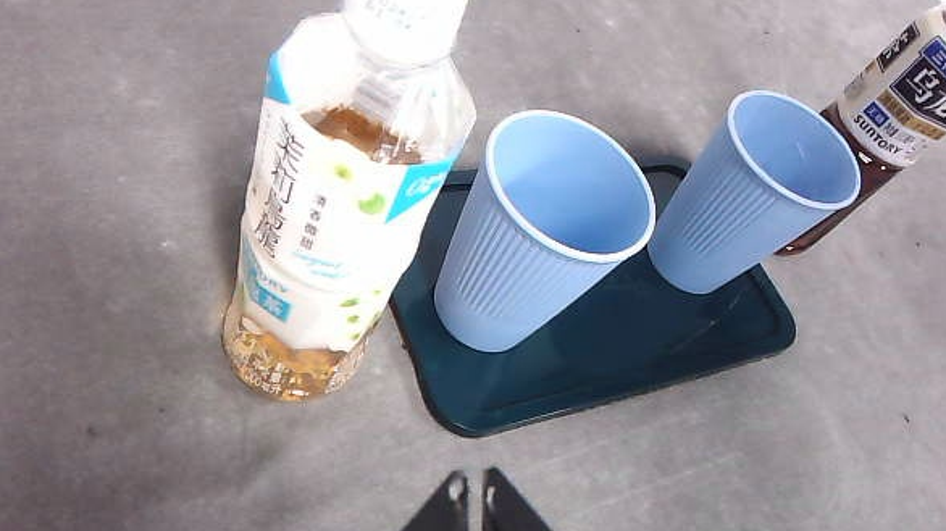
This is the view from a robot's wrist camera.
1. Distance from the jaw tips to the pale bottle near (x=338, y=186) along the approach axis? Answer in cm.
Approx. 10.8 cm.
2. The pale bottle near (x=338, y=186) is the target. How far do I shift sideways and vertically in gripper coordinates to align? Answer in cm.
Left 4.1 cm, then up 3.2 cm.
